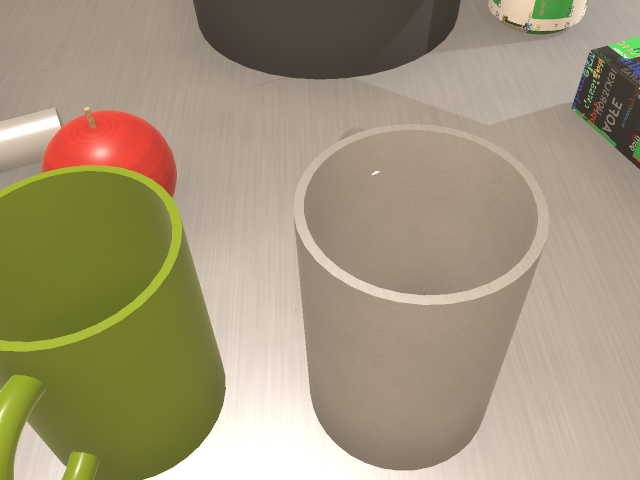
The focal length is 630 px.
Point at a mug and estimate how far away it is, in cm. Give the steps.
Position in the image: (417, 240)
Edge pixels: (339, 446), (451, 128)
Span in the image = sqrt((451 - 339)**2 + (446 - 128)**2) = 337 px
True span ~ 12.5 cm
Depth = focal length * true span / span in the image = 630 * 12.5 / 337 = 23.4 cm
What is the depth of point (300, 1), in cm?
36.8
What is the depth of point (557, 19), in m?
0.420
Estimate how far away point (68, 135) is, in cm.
28.7
